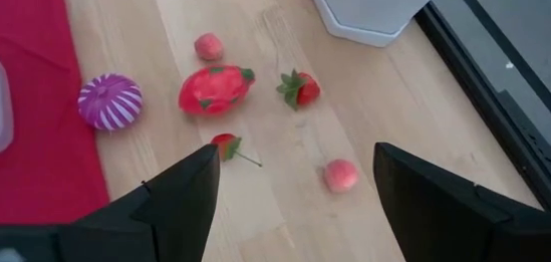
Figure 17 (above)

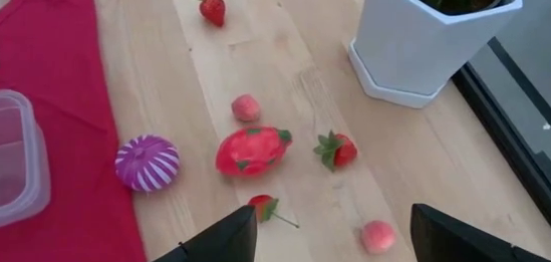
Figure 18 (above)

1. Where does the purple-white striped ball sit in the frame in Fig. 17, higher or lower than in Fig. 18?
higher
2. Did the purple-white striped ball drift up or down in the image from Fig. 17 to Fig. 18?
down
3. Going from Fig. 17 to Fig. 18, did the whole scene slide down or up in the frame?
down
